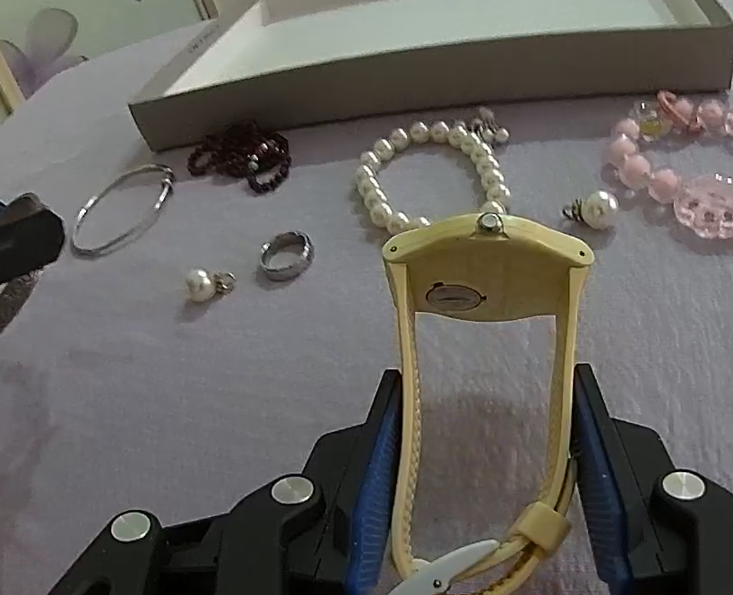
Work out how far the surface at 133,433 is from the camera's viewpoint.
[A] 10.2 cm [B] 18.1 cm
[B] 18.1 cm
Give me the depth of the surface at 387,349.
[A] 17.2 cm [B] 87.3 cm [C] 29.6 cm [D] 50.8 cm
[A] 17.2 cm
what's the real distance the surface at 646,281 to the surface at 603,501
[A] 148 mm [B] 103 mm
[B] 103 mm
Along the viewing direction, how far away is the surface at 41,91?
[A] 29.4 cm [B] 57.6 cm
[B] 57.6 cm
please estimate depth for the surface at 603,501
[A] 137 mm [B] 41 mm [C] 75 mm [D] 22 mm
[C] 75 mm
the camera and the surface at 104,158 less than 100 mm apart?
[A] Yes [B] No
[B] No
